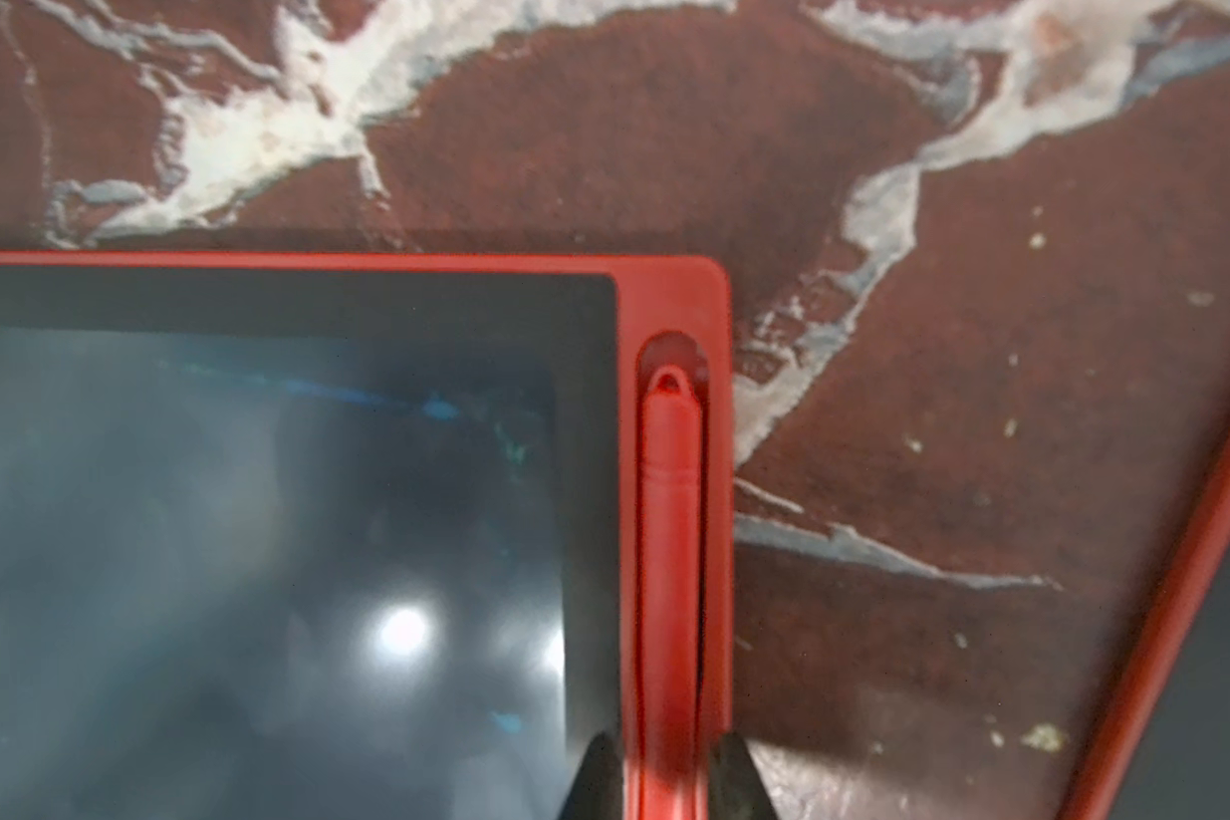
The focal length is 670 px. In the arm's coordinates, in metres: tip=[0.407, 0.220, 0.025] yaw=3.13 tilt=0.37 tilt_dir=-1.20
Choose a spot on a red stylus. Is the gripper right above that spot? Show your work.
Red stylus: pixel (670, 582)
Where the gripper would land: (668, 759)
Error right in the image ≈ 0.000 m
Error up in the image ≈ 0.025 m
Image right, in the arm's axes = (cos(yaw), sin(yaw)) = (cos(3.13), sin(3.13)) = (-1.000, 0.012)
Image up, in the arm's axes = (-sin(yaw), cos(yaw)) = (-0.012, -1.000)
Move = error right * image right + error up * image up = 0.000 * (-1.000, 0.012) + 0.025 * (-0.012, -1.000) = (0.000, -0.025) m
Target = tip + move = (0.407, 0.220) + (0.000, -0.025) = (0.407, 0.195) m
Distance to move = sqrt(0.000^2 + (-0.025)^2) = 0.025 m
Lined up (within 0.02 m)? 0.025 >= 0.02, so no
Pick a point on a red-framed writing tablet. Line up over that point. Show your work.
Red-framed writing tablet: pixel (137, 573)
Where the gripper would land: (668, 759)
Error right in the image ≈ -0.092 m
Error up in the image ≈ 0.018 m
Image right, in the arm's axes = (cos(yaw), sin(yaw)) = (cos(3.13), sin(3.13)) = (-1.000, 0.012)
Image up, in the arm's axes = (-sin(yaw), cos(yaw)) = (-0.012, -1.000)
Move = error right * image right + error up * image up = -0.092 * (-1.000, 0.012) + 0.018 * (-0.012, -1.000) = (0.092, -0.019) m
Target = tip + move = (0.407, 0.220) + (0.092, -0.019) = (0.499, 0.201) m
Distance to move = sqrt(0.092^2 + (-0.019)^2) = 0.094 m
Already lined up (within 0.02 m)? 0.094 >= 0.02, so no
